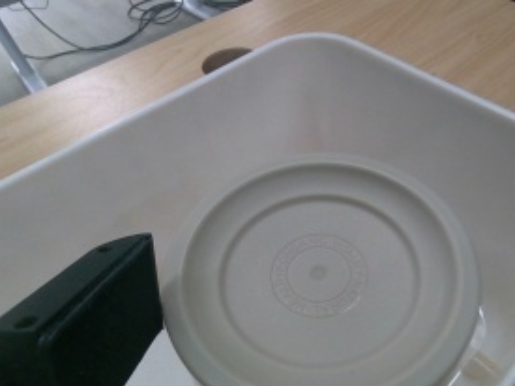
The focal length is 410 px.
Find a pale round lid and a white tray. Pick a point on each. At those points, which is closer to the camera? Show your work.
Pale round lid: pixel (323, 295), depth ≈ 10.2 cm
White tray: pixel (317, 96), depth ≈ 18.1 cm
Comparison: 10.2 < 18.1
Answer: pale round lid
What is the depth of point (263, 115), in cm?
17.7
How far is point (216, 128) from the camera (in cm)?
16.5
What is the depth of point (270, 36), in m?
0.367
